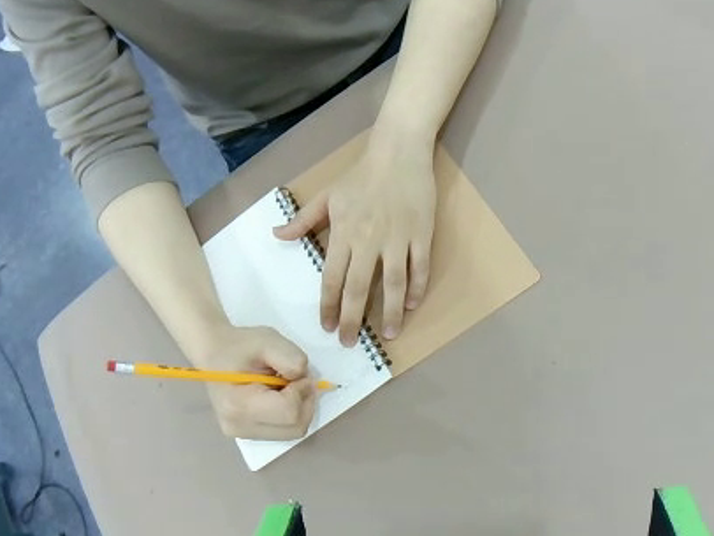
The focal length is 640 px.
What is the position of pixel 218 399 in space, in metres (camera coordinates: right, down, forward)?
(-0.106, 0.098, 0.468)

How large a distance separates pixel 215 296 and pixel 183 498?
0.178 metres

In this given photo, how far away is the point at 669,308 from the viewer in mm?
428

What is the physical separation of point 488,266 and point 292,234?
163mm

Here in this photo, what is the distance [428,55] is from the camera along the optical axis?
0.503 m

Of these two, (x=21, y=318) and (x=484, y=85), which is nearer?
(x=484, y=85)

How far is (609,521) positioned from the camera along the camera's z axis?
15.54 inches

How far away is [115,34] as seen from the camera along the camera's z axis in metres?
0.567

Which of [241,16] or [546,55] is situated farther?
[241,16]

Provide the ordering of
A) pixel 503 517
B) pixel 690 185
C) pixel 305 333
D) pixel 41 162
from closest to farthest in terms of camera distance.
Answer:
pixel 503 517 → pixel 690 185 → pixel 305 333 → pixel 41 162

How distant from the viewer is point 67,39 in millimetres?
515

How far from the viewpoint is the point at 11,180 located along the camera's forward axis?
83.11 inches

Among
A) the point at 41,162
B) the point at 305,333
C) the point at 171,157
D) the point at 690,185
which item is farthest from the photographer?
the point at 41,162

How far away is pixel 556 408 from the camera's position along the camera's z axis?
0.435 meters

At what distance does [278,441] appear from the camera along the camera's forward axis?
477 mm

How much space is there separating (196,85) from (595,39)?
1.412ft

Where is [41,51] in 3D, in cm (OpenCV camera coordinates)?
(-29.1, -19.9, 51.3)

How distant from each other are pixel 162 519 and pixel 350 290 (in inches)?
10.52

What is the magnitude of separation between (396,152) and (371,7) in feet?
0.980

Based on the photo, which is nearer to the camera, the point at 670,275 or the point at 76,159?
the point at 670,275

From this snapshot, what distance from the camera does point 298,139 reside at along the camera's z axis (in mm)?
592

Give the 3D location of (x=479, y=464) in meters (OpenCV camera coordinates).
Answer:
(0.088, 0.143, 0.441)

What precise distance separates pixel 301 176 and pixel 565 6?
0.970 feet
